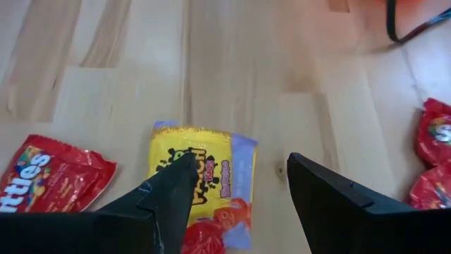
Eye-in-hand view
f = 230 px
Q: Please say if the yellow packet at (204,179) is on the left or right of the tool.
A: left
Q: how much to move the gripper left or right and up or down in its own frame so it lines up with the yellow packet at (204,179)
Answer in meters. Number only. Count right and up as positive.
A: [-0.024, -0.033]
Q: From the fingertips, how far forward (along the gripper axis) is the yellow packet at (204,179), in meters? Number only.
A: 0.037
